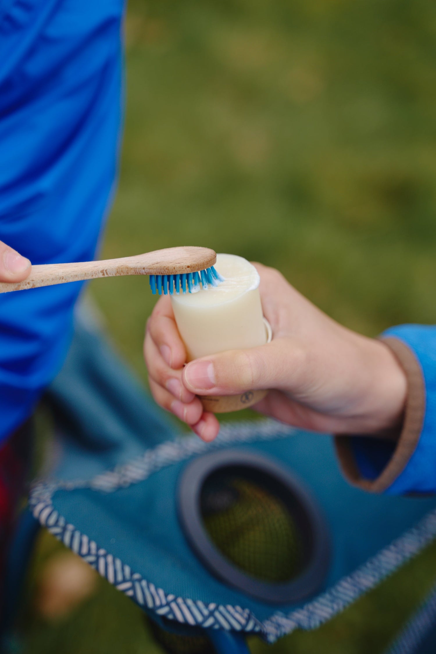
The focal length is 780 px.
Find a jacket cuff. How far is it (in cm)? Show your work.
Location: (382, 452)
Endpoints: (366, 490), (417, 357)
Span in the image = sqrt((417 - 366)^2 + (490 - 357)^2) = 142 px
Actual span ≈ 6.8 cm
Distance = focal length * actual span / span in the image = 780 * 6.8 / 142 = 37.4 cm
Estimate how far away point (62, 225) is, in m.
0.392
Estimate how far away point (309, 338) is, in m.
0.342
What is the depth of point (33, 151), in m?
0.372
